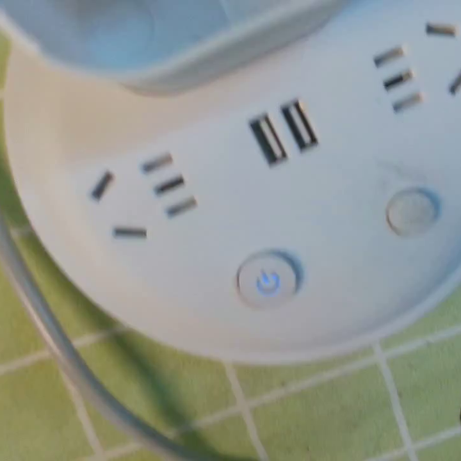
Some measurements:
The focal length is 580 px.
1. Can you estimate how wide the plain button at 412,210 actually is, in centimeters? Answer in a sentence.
The width of the plain button at 412,210 is 1.5 centimeters.
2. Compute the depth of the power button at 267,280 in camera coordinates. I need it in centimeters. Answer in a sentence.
The estimated depth of the power button at 267,280 from the camera is 16.3 centimeters.
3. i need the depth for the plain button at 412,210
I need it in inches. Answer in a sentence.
From the lens, the plain button at 412,210 is about 6.4 inches away.
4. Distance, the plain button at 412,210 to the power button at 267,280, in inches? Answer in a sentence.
The real-world distance between the plain button at 412,210 and the power button at 267,280 is approximately 1.8 inches.
